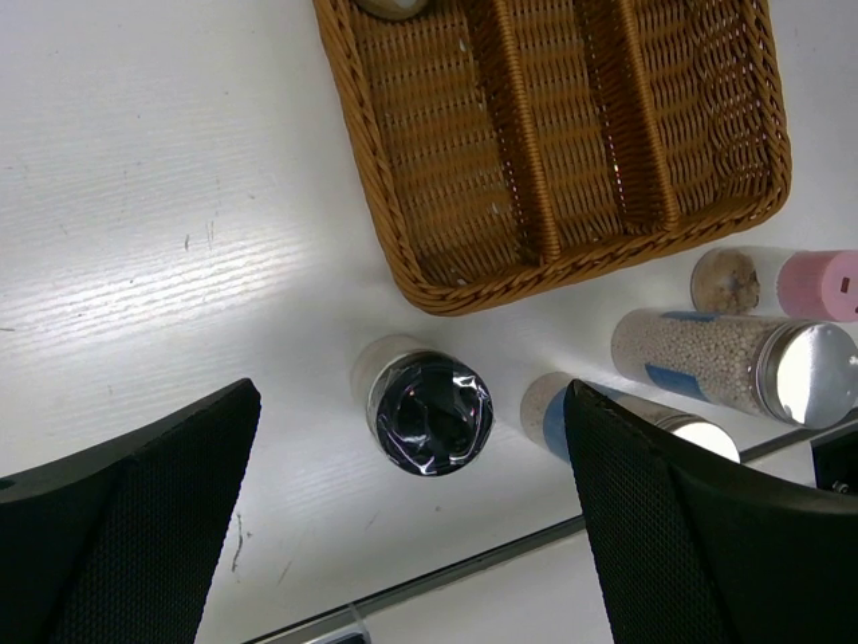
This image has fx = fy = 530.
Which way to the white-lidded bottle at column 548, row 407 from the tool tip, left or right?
Right

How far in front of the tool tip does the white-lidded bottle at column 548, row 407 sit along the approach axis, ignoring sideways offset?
Approx. 10.4 centimeters

